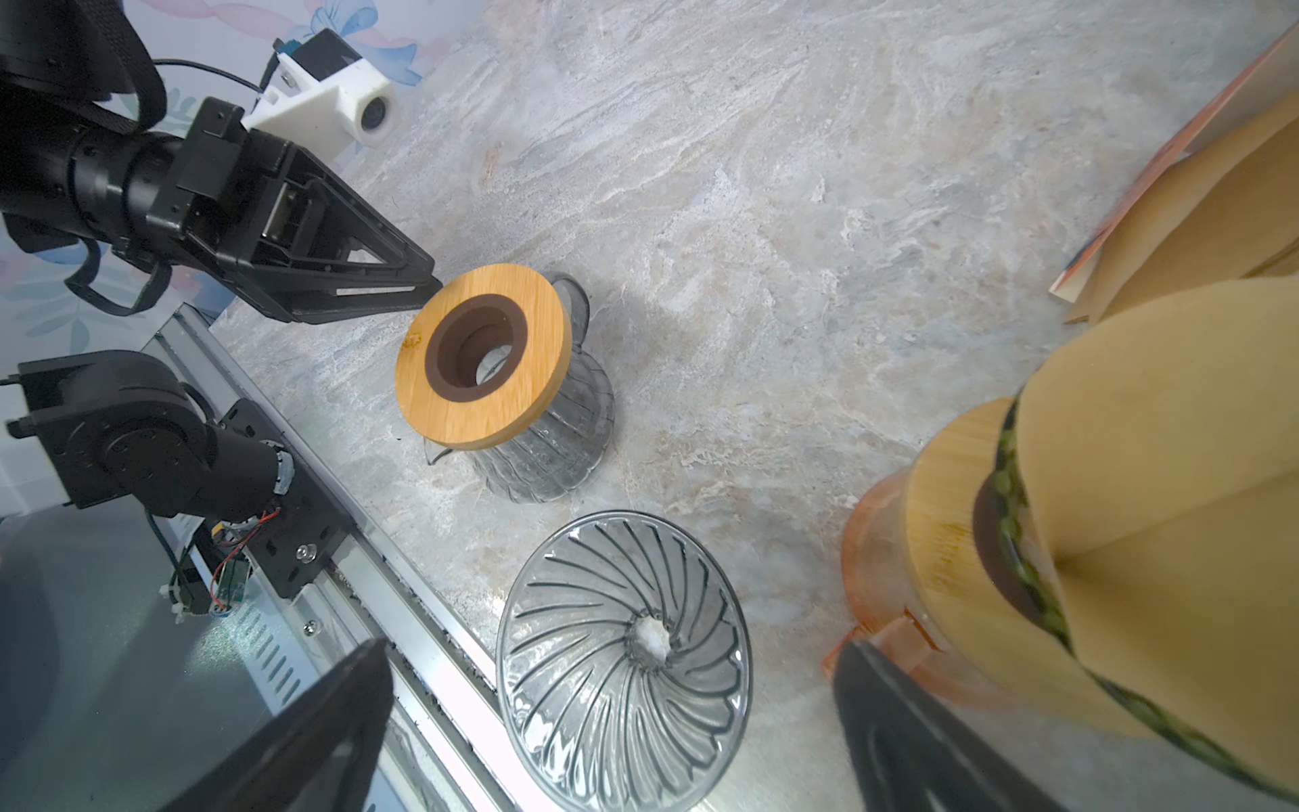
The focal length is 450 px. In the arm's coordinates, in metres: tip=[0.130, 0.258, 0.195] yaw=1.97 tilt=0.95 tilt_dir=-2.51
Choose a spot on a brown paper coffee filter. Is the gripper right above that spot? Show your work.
Brown paper coffee filter: pixel (1157, 435)
Spot straight below the gripper: (709, 645)
Offset right in the picture ≈ 0.137 m
Offset up in the picture ≈ 0.051 m
Picture right, in the arm's axes = (cos(yaw), sin(yaw)) = (cos(1.97), sin(1.97)) = (-0.389, 0.921)
Picture up, in the arm's axes = (-sin(yaw), cos(yaw)) = (-0.921, -0.389)
Move = offset right · picture right + offset up · picture up = 0.137 · (-0.389, 0.921) + 0.051 · (-0.921, -0.389) = (-0.100, 0.106) m
Target = tip + move = (0.130, 0.258) + (-0.100, 0.106) = (0.030, 0.364) m
Distance to move = √((-0.100)² + 0.106²) = 0.146 m
Lined up (within 0.02 m)? 0.146 ≥ 0.02, so no
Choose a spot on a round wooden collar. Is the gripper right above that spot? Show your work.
Round wooden collar: pixel (498, 308)
Spot straight below the gripper: (709, 645)
Offset right in the picture ≈ -0.086 m
Offset up in the picture ≈ 0.154 m
Picture right, in the arm's axes = (cos(yaw), sin(yaw)) = (cos(1.97), sin(1.97)) = (-0.389, 0.921)
Picture up, in the arm's axes = (-sin(yaw), cos(yaw)) = (-0.921, -0.389)
Move = offset right · picture right + offset up · picture up = -0.086 · (-0.389, 0.921) + 0.154 · (-0.921, -0.389) = (-0.108, -0.139) m
Target = tip + move = (0.130, 0.258) + (-0.108, -0.139) = (0.022, 0.119) m
Distance to move = √((-0.108)² + (-0.139)²) = 0.176 m
Lined up (within 0.02 m)? 0.176 ≥ 0.02, so no
